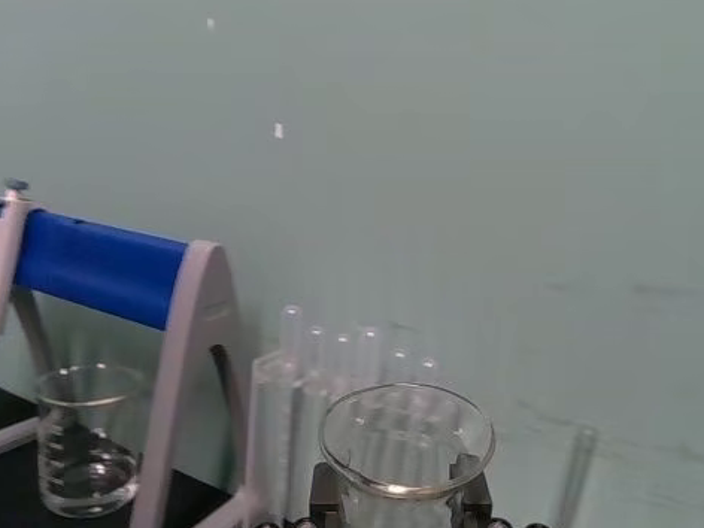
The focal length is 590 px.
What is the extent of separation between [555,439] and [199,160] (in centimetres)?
38.6

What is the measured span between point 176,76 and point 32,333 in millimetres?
314

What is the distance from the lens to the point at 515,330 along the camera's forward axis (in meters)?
0.42

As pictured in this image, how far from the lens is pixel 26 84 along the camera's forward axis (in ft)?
2.14

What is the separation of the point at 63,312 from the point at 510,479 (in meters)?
0.52

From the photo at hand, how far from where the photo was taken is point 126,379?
575mm

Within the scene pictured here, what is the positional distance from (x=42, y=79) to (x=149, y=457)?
433 millimetres

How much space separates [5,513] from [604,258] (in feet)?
1.80

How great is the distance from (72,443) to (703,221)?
52.0 centimetres

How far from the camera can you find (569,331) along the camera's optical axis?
401 mm

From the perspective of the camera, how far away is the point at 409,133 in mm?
441

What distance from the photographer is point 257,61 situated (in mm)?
500

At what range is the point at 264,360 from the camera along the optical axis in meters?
0.46

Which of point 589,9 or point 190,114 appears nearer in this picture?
point 589,9

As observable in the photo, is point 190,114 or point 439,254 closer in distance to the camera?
point 439,254

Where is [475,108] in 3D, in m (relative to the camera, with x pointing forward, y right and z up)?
(0.414, 0.086, 0.108)

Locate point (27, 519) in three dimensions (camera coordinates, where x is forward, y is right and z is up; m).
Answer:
(0.517, -0.289, -0.229)

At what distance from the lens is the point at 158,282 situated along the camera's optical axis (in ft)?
1.49

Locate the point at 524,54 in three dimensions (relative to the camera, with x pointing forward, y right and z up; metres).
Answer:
(0.393, 0.114, 0.139)

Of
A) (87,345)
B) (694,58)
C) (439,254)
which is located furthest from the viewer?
(87,345)

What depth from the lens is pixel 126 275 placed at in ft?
1.54

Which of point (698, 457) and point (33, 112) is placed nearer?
point (698, 457)

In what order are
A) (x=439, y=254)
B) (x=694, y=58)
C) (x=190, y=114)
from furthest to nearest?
(x=190, y=114)
(x=439, y=254)
(x=694, y=58)
